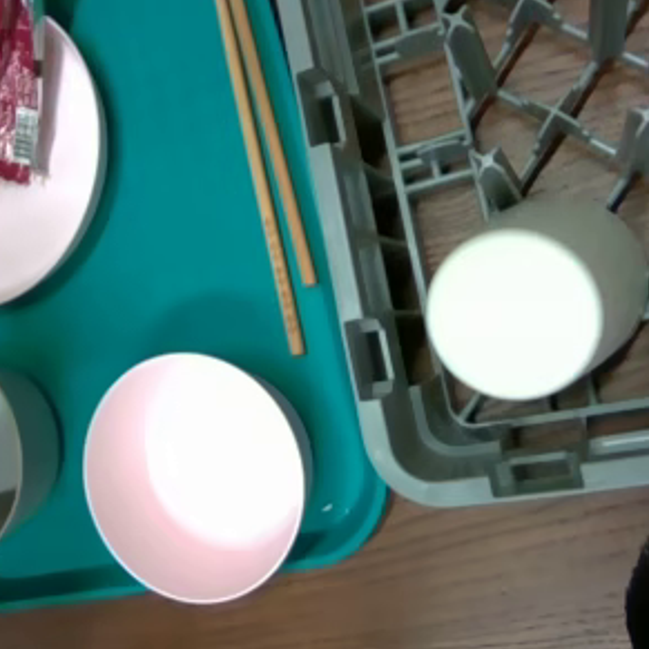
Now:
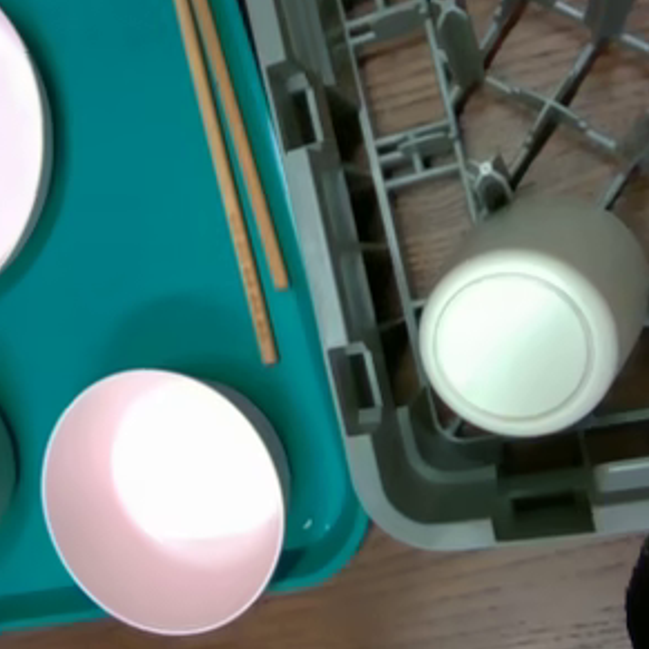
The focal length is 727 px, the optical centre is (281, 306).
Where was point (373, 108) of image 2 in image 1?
[397, 121]
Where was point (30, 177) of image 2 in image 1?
[85, 180]
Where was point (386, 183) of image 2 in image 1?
[407, 188]
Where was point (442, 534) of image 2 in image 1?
[444, 491]
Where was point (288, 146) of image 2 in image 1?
[315, 145]
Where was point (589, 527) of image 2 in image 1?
[579, 485]
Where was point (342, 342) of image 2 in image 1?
[357, 317]
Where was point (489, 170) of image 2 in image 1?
[490, 162]
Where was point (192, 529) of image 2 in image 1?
[221, 511]
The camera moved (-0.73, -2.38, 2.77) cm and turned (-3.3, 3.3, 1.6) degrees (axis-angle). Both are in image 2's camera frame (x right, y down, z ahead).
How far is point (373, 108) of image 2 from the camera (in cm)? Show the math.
In image 1: (397, 121)
Lens distortion: small
Corrected for the turn = (397, 121) rotated by (3.3, -3.3, -1.6) degrees = (350, 75)
Parallax in y = 75 - 108 = -33 px
Pixels from centre = 75 - 306 = -231 px
Depth = (focal length * move down - pixels from centre * move ahead) / parallax = (727 * (-2.38) - (-231) * 2.77) / (-33) = (-1730.26 - (-639.87)) / (-33) = -1090.39 / (-33) = 33.0 cm
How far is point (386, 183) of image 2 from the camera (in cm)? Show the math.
In image 1: (407, 188)
Lens distortion: small
Corrected for the turn = (407, 188) rotated by (3.3, -3.3, -1.6) degrees = (361, 143)
Parallax in y = 143 - 183 = -40 px
Pixels from centre = 143 - 306 = -163 px
Depth = (focal length * move down - pixels from centre * move ahead) / parallax = (727 * (-2.38) - (-163) * 2.77) / (-40) = (-1730.26 - (-451.51)) / (-40) = -1278.75 / (-40) = 32.0 cm
